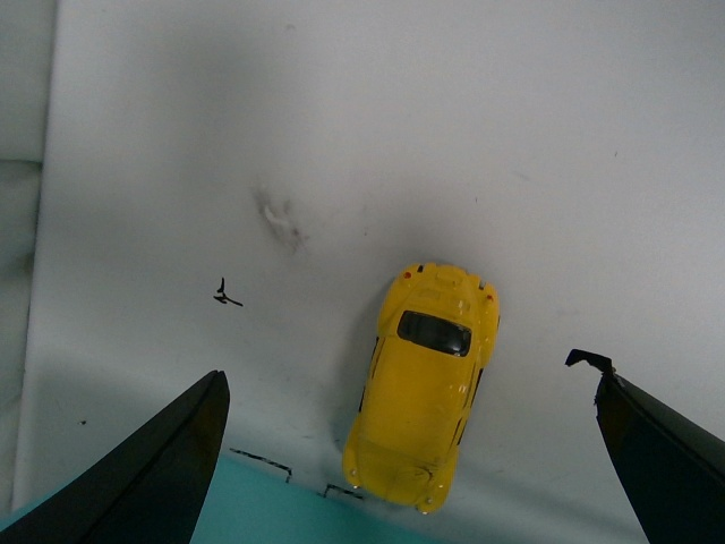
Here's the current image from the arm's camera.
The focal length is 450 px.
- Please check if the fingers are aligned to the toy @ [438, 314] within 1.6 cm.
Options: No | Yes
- No
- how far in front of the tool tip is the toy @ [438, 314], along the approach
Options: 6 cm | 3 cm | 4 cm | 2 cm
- 6 cm
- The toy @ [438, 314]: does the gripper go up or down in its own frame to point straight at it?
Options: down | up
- down
